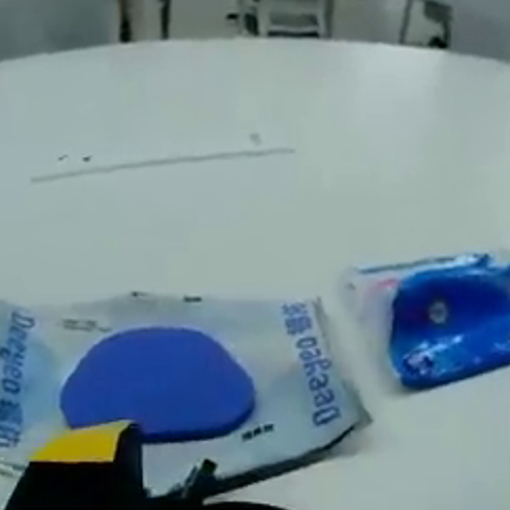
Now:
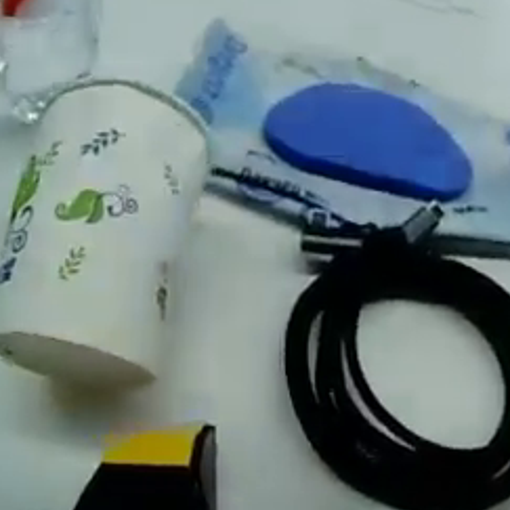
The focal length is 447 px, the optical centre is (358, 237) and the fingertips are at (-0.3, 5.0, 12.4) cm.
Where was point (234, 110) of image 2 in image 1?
[36, 398]
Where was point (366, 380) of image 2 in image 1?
out of view
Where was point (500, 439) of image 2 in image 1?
out of view
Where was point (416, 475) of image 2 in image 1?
out of view
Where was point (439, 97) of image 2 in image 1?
[222, 303]
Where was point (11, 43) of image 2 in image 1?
out of view
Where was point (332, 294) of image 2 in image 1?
out of view
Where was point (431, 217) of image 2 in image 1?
[203, 474]
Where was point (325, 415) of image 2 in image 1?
out of view
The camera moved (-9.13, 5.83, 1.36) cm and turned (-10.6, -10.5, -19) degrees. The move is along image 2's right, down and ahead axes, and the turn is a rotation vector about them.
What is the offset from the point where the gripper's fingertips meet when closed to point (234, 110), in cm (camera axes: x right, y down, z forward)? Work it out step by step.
Match in image 1: (36, 398)
Lens distortion: too large to triangulate
Depth ~ 21.1 cm
Right of the camera ~ -6.2 cm
Down from the camera ~ -6.4 cm
Offset = (right, down, depth) - fingertips = (-6.2, -6.4, 21.1) - (-0.3, 5.0, 12.4) = (-5.9, -11.4, 8.7) cm
Is that point where the fingertips would close? no
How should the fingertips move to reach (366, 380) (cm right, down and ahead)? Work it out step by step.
Match in image 1: out of view, so can't triangulate
Depth ~ 14.7 cm
Right of the camera ~ 0.3 cm
Down from the camera ~ 4.9 cm
Offset = (right, down, depth) - fingertips = (0.3, 4.9, 14.7) - (-0.3, 5.0, 12.4) = (0.6, -0.1, 2.3) cm
Is that point where the fingertips would close? no
